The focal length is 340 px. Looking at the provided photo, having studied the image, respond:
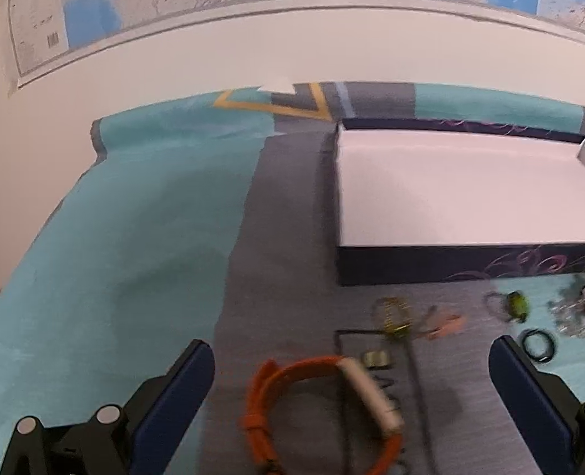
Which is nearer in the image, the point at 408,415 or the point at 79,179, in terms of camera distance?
the point at 408,415

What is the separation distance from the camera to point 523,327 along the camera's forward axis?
15.9 centimetres

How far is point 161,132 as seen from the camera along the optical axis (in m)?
0.415

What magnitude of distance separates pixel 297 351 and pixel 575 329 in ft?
0.550

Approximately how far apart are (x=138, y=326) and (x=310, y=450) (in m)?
0.127

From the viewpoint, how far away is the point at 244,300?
20.2cm

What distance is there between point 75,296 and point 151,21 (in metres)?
0.340

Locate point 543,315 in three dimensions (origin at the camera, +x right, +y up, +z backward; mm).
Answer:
(149, -47, -161)

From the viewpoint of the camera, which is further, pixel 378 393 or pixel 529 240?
pixel 529 240

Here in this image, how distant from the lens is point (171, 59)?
0.380 m

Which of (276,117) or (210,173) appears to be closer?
(210,173)

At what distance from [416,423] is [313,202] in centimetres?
18.1

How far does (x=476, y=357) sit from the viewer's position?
0.152 m

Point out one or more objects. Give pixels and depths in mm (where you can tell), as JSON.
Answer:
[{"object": "orange watch band", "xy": [314, 419]}, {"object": "dark blue tray", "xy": [503, 264], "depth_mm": 177}, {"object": "pink clip", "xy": [446, 324], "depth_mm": 171}]

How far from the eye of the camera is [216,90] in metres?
0.402

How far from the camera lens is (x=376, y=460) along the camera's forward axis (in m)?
0.122

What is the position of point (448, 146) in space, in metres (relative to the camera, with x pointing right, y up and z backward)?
(0.156, 0.095, -0.313)

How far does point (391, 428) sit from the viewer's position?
0.114m
